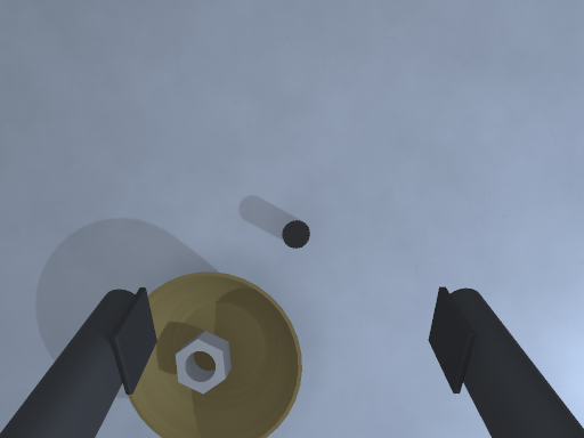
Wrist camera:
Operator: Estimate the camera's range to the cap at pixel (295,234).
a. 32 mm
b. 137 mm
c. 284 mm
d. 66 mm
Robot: c. 284 mm
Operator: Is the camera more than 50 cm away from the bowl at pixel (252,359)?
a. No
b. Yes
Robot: a. No
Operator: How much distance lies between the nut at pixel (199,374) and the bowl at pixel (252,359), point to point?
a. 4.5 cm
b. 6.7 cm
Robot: a. 4.5 cm
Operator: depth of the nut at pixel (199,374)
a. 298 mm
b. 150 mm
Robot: a. 298 mm
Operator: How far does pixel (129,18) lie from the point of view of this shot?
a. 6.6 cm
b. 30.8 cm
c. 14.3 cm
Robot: b. 30.8 cm
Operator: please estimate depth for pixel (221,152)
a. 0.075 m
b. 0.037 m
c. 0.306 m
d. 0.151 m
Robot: c. 0.306 m
